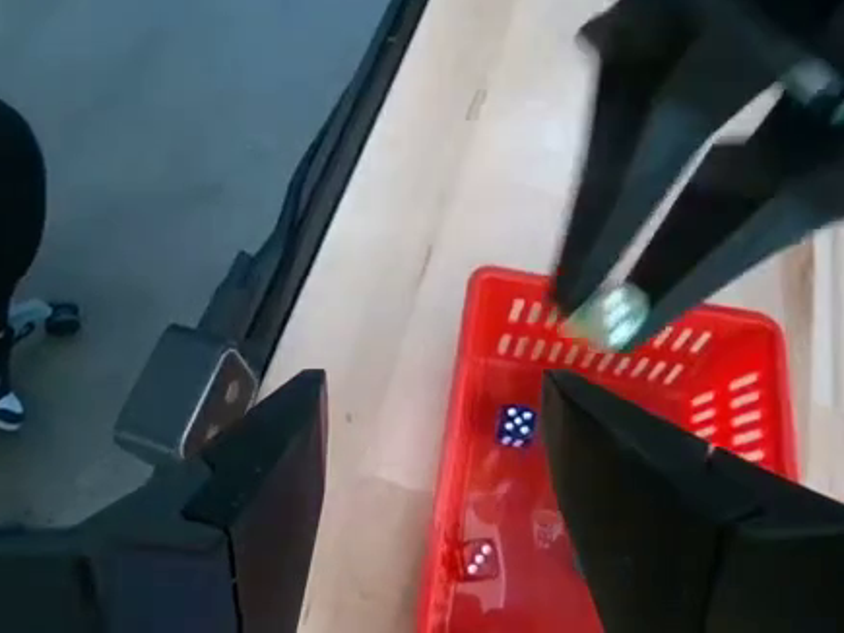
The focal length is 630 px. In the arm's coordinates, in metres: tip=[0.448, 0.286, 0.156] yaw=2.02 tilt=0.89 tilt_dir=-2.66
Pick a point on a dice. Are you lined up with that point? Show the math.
Dice: pixel (480, 558)
Where the gripper would land if it went straight down: (430, 505)
Error right in the picture ≈ 0.019 m
Error up in the picture ≈ -0.010 m
Picture right, in the arm's axes = (cos(yaw), sin(yaw)) = (cos(2.02), sin(2.02)) = (-0.434, 0.901)
Picture up, in the arm's axes = (-sin(yaw), cos(yaw)) = (-0.901, -0.434)
Move = error right × picture right + error up × picture up = 0.019 × (-0.434, 0.901) + (-0.010) × (-0.901, -0.434) = (0.001, 0.021) m
Target = tip + move = (0.448, 0.286) + (0.001, 0.021) = (0.449, 0.307) m
Distance to move = √(0.001² + 0.021²) = 0.021 m
Lined up (within 0.02 m)? 0.021 ≥ 0.02, so no
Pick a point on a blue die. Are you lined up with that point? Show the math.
Blue die: pixel (515, 428)
Where the gripper would land if it went straight down: (430, 505)
Error right in the picture ≈ 0.036 m
Error up in the picture ≈ 0.038 m
Picture right, in the arm's axes = (cos(yaw), sin(yaw)) = (cos(2.02), sin(2.02)) = (-0.434, 0.901)
Picture up, in the arm's axes = (-sin(yaw), cos(yaw)) = (-0.901, -0.434)
Move = error right × picture right + error up × picture up = 0.036 × (-0.434, 0.901) + 0.038 × (-0.901, -0.434) = (-0.050, 0.016) m
Target = tip + move = (0.448, 0.286) + (-0.050, 0.016) = (0.398, 0.302) m
Distance to move = √((-0.050)² + 0.016²) = 0.052 m
Lined up (within 0.02 m)? 0.052 ≥ 0.02, so no
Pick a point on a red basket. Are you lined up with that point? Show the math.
Red basket: pixel (705, 373)
Where the gripper would land if it went straight down: (430, 505)
Error right in the picture ≈ 0.113 m
Error up in the picture ≈ 0.057 m
Picture right, in the arm's axes = (cos(yaw), sin(yaw)) = (cos(2.02), sin(2.02)) = (-0.434, 0.901)
Picture up, in the arm's axes = (-sin(yaw), cos(yaw)) = (-0.901, -0.434)
Move = error right × picture right + error up × picture up = 0.113 × (-0.434, 0.901) + 0.057 × (-0.901, -0.434) = (-0.100, 0.077) m
Target = tip + move = (0.448, 0.286) + (-0.100, 0.077) = (0.348, 0.363) m
Distance to move = √((-0.100)² + 0.077²) = 0.126 m
Lined up (within 0.02 m)? 0.126 ≥ 0.02, so no
